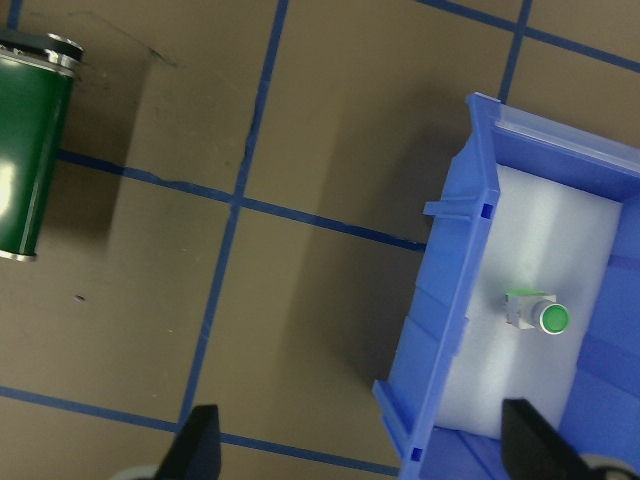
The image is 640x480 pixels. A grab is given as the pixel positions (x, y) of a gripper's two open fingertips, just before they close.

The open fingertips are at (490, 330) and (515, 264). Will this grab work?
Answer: No

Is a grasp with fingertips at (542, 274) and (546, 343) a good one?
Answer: Yes

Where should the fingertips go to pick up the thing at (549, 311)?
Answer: [[527, 344], [549, 279]]

